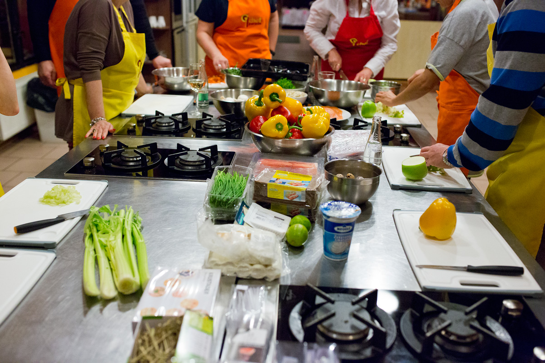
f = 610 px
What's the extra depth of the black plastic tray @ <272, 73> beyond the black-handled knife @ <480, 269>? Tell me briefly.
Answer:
By about 1.37 m.
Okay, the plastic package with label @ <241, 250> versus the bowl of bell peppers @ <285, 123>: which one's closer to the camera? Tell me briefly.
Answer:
The plastic package with label is in front.
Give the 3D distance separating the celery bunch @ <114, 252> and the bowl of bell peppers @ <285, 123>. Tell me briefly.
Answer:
0.72 m or so.
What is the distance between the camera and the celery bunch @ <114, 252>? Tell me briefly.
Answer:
It's 1.39 m away.
